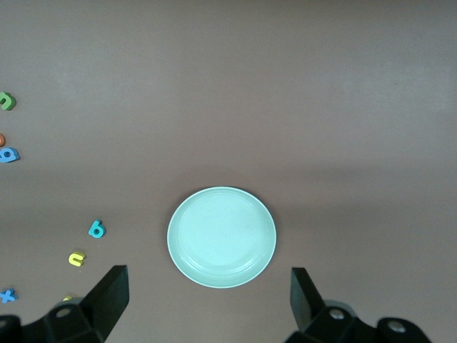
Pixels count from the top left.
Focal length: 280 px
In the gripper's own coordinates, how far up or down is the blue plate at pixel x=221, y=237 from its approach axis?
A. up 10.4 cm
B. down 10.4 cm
B.
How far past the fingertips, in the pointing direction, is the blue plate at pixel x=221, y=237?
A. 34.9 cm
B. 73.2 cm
A.
